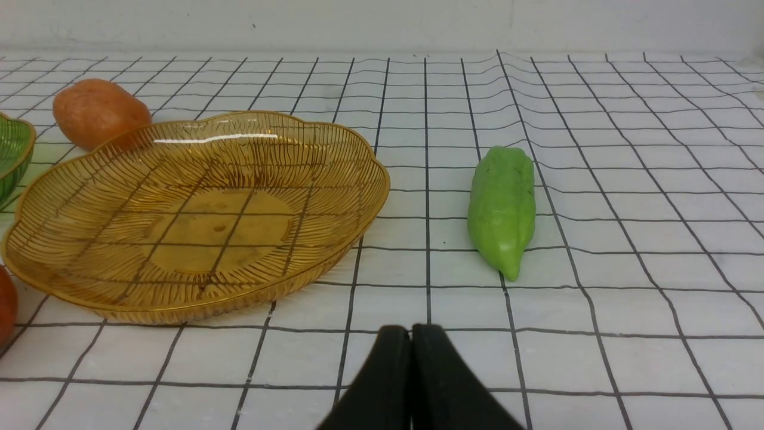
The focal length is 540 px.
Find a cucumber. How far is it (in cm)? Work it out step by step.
Pixel: (502, 200)
Opposite edges: (468, 210), (535, 216)
Apparent size = sqrt((535 - 468)^2 + (216 - 210)^2) = 67 px
True size: about 4.4 cm
Distance from the camera = focal length * true size / apparent size = 540 * 4.4 / 67 = 35.5 cm
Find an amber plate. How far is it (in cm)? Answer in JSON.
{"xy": [181, 226], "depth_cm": 40.4}
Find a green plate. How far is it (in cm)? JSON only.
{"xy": [17, 130], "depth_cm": 45.7}
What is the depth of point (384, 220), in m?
0.408
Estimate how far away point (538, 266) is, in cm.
35.7
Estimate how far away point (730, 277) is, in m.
0.344
